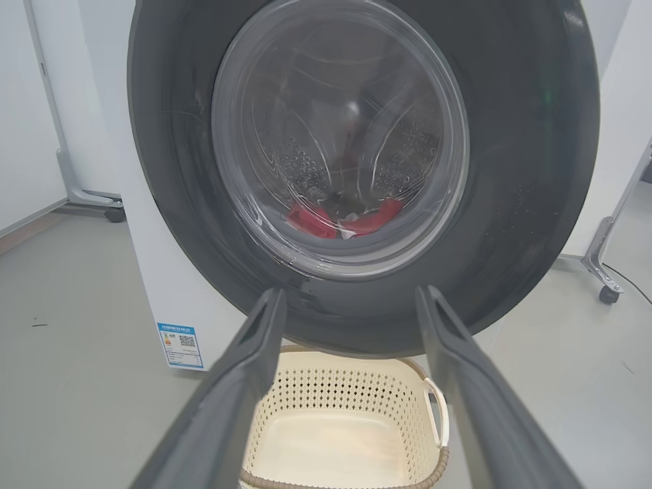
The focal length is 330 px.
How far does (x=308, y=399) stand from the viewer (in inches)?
21.72

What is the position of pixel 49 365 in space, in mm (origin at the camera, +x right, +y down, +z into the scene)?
(-453, 198, 548)

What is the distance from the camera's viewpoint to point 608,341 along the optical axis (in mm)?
782

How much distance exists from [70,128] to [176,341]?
740mm

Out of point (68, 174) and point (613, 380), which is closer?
point (613, 380)

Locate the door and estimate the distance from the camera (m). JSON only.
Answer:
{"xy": [352, 136], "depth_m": 0.426}

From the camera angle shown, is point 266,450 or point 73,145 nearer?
point 266,450

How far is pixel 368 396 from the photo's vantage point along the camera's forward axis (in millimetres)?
528

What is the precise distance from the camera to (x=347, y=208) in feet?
1.523

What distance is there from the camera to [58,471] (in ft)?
1.378

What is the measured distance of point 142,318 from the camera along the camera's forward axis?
0.681 meters

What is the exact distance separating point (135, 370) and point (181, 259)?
256 millimetres

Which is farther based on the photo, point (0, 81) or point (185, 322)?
point (0, 81)

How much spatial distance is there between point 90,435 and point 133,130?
0.426m

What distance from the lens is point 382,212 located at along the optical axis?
45.1cm

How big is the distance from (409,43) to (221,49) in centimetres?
19.3

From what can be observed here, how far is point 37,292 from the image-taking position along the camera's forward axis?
2.221 feet

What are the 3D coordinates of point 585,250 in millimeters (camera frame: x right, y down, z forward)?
(851, 18, 1030)
